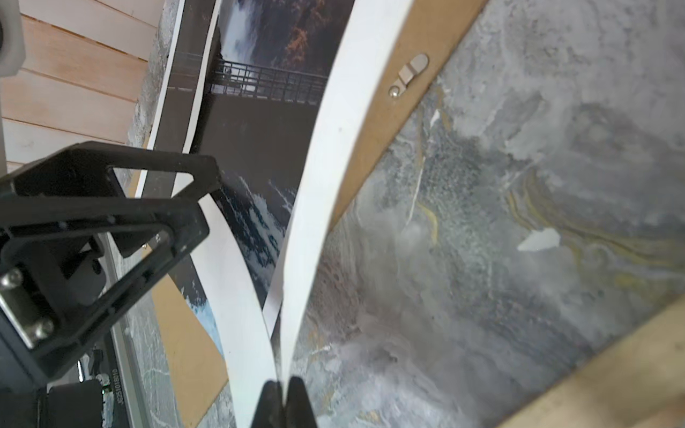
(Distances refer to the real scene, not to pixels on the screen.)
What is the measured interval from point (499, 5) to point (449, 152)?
0.187ft

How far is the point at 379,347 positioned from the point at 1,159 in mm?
197

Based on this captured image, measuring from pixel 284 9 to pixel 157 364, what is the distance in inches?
12.59

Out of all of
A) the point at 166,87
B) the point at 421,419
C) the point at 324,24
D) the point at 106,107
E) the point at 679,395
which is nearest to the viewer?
the point at 679,395

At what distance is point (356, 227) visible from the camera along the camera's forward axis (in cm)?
19.1

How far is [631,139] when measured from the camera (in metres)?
0.125

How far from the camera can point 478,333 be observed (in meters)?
0.150

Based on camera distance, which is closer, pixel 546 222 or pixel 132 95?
pixel 546 222

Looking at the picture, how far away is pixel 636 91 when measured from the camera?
0.125 m

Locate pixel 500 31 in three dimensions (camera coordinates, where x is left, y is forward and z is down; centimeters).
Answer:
(-6.1, 15.1, -6.8)

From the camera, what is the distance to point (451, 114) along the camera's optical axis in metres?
0.162

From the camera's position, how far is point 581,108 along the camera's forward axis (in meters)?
0.134

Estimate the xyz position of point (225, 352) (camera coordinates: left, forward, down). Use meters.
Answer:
(0.085, 0.252, 0.093)

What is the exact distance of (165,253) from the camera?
0.434 feet

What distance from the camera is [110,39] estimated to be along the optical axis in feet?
1.500

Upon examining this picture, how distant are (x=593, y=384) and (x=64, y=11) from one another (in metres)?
0.600

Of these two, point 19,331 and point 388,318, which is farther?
point 388,318

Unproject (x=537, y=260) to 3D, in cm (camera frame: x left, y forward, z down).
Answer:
(-6.6, 13.9, 1.4)

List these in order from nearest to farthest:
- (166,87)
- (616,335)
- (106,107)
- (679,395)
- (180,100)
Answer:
(679,395) < (616,335) < (180,100) < (166,87) < (106,107)

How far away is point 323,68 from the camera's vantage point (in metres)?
0.210

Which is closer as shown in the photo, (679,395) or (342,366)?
(679,395)

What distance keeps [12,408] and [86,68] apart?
1.337ft

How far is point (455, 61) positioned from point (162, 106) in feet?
1.102
